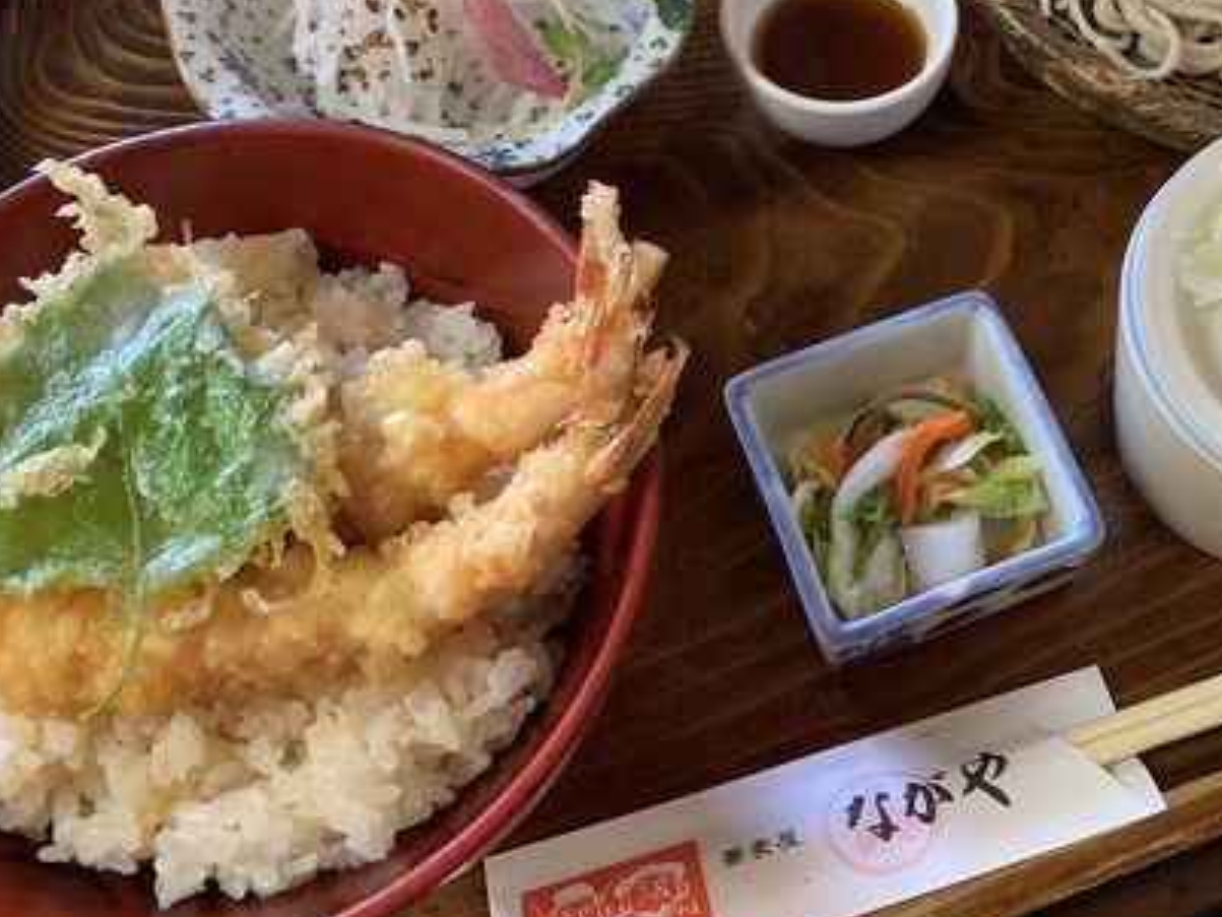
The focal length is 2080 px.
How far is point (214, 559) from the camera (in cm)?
34.3
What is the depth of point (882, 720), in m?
0.408
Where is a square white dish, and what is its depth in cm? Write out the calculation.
Location: (854, 388)
Edges: (824, 342), (1016, 601)
Size in the image = sqrt((1016 - 824)**2 + (601 - 342)**2) = 322 px
True size ~ 6.5 cm
Depth = focal length * true size / size in the image = 2080 * 6.5 / 322 = 42.0 cm
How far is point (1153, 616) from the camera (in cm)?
42.4
